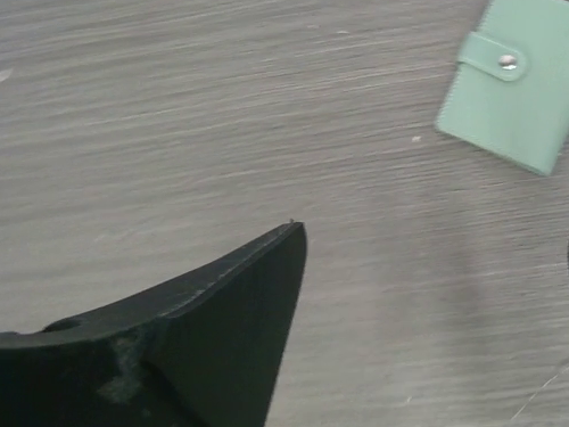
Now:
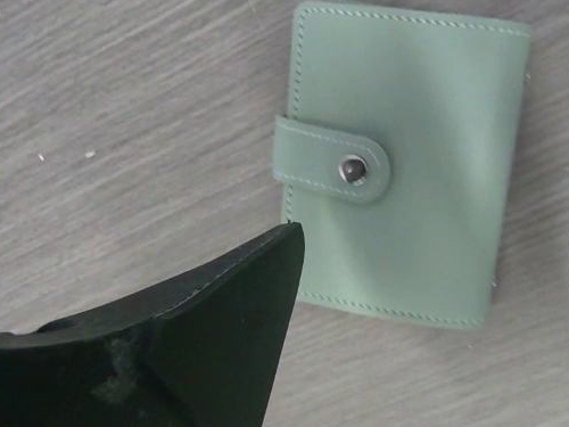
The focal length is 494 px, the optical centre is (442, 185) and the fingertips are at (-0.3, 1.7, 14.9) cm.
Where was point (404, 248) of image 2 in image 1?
[519, 112]
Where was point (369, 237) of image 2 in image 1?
[502, 102]
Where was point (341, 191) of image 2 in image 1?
[495, 71]
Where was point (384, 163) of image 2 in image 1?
[524, 62]
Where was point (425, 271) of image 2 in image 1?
[526, 129]
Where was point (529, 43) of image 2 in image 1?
out of view
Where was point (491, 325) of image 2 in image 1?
[547, 186]
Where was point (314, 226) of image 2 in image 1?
[469, 89]
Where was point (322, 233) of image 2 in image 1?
[474, 92]
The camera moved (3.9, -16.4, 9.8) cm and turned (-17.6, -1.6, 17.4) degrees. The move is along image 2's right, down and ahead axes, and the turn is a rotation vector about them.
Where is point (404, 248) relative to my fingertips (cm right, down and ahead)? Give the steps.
Same point in image 1: (519, 112)
Lens distortion: small
Without the rotation = (519, 112) rotated by (17.6, 1.6, -17.4) degrees = (489, -80)
Disparity in y = -80 - 248 = -328 px
Pixels from centre = -80 - 185 = -265 px
Depth = (focal length × move down - pixels from centre × move ahead) / disparity = (494 × (-16.4) - (-265) × 9.8) / (-328) = (-8101.6 - (-2597)) / (-328) = -5504.6 / (-328) = 16.8 cm
Right of the camera = (x - centre x) × depth / focal length = (404 - 442) × 16.8 / 494 = -1.3 cm
Down from the camera = (y - centre y) × depth / focal length = (248 - 185) × 16.8 / 494 = 2.1 cm
Offset = (right, down, depth) - fingertips = (-1.3, 2.1, 16.8) - (-0.3, 1.7, 14.9) = (-1.0, 0.4, 1.9) cm
Is that point where the fingertips would close? maybe
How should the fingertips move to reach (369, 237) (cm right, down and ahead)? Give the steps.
Same point in image 1: (502, 102)
Lens distortion: small
Without the rotation = (502, 102) rotated by (17.6, 1.6, -17.4) degrees = (468, -85)
Disparity in y = -85 - 237 = -322 px
Pixels from centre = -85 - 185 = -270 px
Depth = (focal length × move down - pixels from centre × move ahead) / disparity = (494 × (-16.4) - (-270) × 9.8) / (-322) = (-8101.6 - (-2646)) / (-322) = -5455.6 / (-322) = 16.9 cm
Right of the camera = (x - centre x) × depth / focal length = (369 - 442) × 16.9 / 494 = -2.5 cm
Down from the camera = (y - centre y) × depth / focal length = (237 - 185) × 16.9 / 494 = 1.8 cm
Offset = (right, down, depth) - fingertips = (-2.5, 1.8, 16.9) - (-0.3, 1.7, 14.9) = (-2.2, 0.1, 2.0) cm
Is that point where the fingertips would close? maybe
